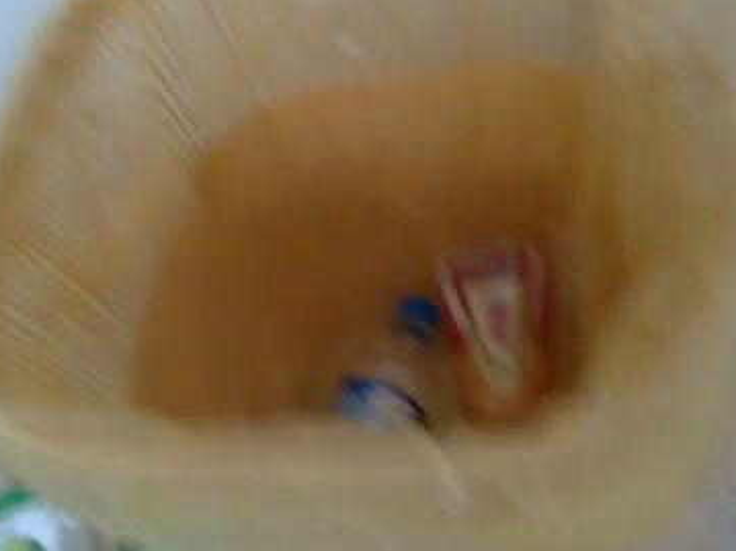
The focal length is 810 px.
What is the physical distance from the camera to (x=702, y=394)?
0.180 metres

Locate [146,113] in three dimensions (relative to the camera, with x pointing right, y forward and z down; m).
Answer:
(-0.100, 0.362, -0.073)

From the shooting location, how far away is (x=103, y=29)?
0.335 meters

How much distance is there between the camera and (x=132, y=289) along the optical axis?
0.354 metres

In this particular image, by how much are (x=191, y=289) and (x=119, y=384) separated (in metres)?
0.079

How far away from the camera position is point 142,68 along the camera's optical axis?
35.4 centimetres

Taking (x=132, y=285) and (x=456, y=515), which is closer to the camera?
(x=456, y=515)

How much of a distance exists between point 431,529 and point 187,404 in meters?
0.224

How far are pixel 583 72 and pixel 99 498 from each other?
0.893 feet

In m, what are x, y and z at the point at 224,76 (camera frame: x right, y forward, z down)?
(-0.069, 0.387, -0.095)

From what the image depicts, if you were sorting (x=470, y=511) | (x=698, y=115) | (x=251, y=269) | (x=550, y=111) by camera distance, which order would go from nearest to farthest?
1. (x=470, y=511)
2. (x=698, y=115)
3. (x=550, y=111)
4. (x=251, y=269)

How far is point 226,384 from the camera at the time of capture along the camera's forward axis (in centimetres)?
42.3

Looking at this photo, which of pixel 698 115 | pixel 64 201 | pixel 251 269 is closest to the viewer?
pixel 698 115

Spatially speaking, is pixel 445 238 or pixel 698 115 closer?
pixel 698 115

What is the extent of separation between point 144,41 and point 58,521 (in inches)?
12.33

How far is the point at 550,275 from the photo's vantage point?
0.459 metres

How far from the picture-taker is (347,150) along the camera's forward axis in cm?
44.0

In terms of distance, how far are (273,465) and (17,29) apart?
0.521 metres

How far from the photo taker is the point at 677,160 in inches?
8.16

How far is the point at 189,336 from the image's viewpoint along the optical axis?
39.5 centimetres

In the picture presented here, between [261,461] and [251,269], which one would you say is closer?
[261,461]

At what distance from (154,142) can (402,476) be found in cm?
24.0

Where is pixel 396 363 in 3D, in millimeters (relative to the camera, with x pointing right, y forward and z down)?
(18, 506, 55)
